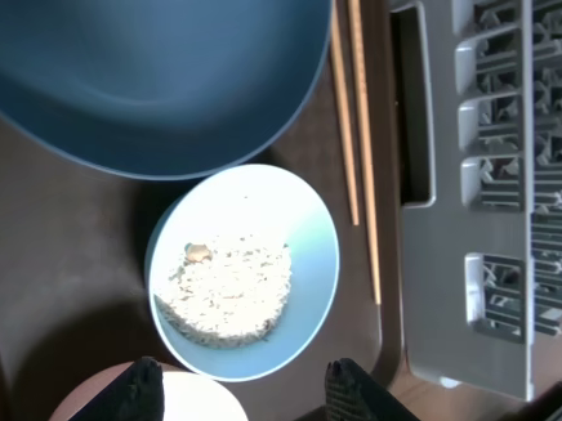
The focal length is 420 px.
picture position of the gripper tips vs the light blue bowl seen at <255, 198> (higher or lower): lower
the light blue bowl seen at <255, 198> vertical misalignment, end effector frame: 1 in down
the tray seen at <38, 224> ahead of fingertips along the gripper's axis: 5 in
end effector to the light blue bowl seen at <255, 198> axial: 7 in
